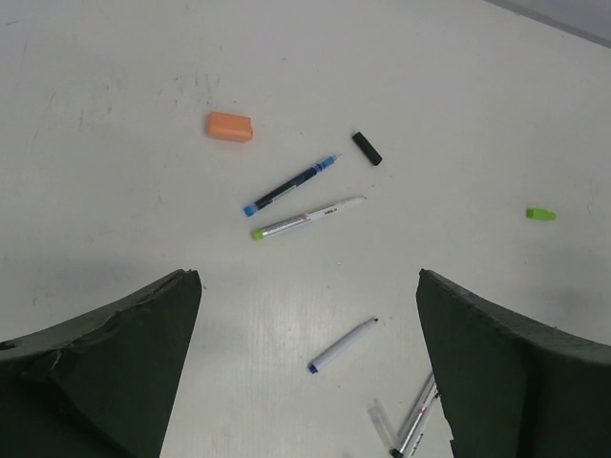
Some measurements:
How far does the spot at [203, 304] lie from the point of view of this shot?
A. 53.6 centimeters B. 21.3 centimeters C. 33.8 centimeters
C.
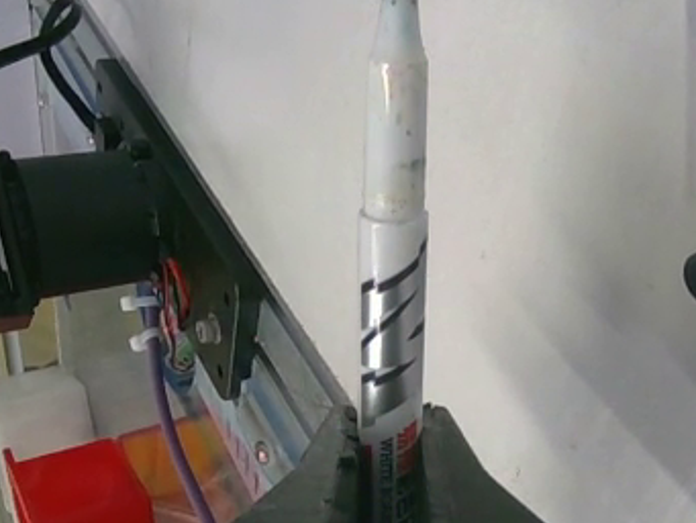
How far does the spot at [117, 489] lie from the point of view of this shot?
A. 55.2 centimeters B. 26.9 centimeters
A.
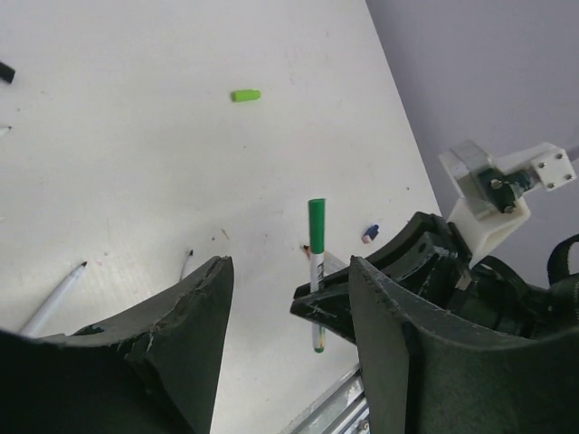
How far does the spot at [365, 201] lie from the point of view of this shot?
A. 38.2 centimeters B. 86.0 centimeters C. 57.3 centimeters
C.
